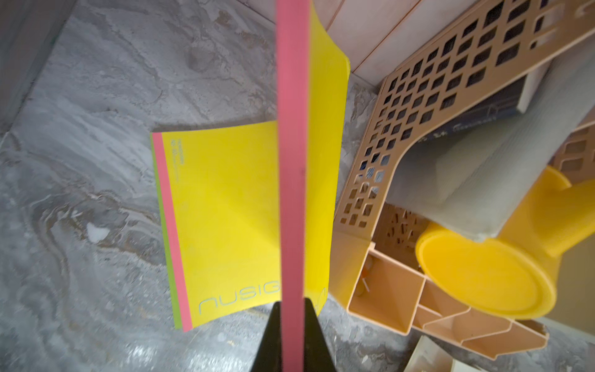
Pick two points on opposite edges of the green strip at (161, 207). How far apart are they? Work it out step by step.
Real size ≈ 20.7 cm
Endpoints: (152, 138), (178, 328)
Size in pixels = √((178 − 152)² + (328 − 138)²) = 192 px
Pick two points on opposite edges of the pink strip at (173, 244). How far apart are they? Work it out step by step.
Real size ≈ 21.6 cm
Endpoints: (156, 132), (187, 330)
Size in pixels = √((187 − 156)² + (330 − 132)²) = 200 px
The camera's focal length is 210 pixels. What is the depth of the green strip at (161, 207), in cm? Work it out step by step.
Depth = focal length × real size ÷ size in pixels = 210 × 20.7 ÷ 192 = 22.6 cm
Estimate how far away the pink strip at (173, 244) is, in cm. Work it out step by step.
Depth = focal length × real size ÷ size in pixels = 210 × 21.6 ÷ 200 = 22.7 cm
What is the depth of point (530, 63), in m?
0.146
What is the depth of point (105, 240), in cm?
22.6
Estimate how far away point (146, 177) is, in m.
0.240
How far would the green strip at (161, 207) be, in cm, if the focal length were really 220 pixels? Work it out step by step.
Depth = focal length × real size ÷ size in pixels = 220 × 20.7 ÷ 192 = 23.7 cm
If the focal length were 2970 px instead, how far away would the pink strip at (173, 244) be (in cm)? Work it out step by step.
Depth = focal length × real size ÷ size in pixels = 2970 × 21.6 ÷ 200 = 320.8 cm
